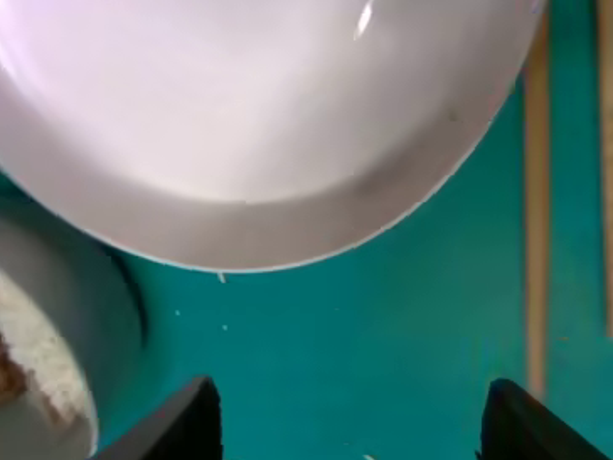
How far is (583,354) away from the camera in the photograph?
17.4 centimetres

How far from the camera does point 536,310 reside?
17.2 centimetres

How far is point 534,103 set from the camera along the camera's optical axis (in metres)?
0.146

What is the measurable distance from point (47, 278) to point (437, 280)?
12.6cm

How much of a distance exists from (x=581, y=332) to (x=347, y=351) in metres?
0.080

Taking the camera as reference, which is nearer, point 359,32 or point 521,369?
point 359,32

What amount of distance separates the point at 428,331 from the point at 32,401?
16.6 cm

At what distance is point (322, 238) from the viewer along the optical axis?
16.3cm

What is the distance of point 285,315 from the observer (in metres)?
0.201

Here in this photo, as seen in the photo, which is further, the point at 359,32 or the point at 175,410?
the point at 359,32

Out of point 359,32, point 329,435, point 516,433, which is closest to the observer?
point 516,433

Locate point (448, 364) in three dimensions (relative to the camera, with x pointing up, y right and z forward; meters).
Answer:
(-0.047, 0.050, 0.190)

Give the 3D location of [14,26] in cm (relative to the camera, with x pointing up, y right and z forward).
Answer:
(6.5, -9.2, 17.7)

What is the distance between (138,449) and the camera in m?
0.071

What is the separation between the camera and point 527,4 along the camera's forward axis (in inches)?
4.96

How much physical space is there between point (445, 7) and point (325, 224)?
6.9 centimetres

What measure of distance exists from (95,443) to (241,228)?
8.9cm

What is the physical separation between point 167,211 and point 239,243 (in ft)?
0.093

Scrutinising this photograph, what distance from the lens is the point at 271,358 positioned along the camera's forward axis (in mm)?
211

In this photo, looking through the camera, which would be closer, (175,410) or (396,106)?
(175,410)

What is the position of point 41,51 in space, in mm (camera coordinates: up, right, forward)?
(57, -84, 179)

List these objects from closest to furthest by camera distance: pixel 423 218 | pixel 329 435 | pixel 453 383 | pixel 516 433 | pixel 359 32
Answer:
pixel 516 433
pixel 359 32
pixel 423 218
pixel 453 383
pixel 329 435

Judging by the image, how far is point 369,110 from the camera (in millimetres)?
157
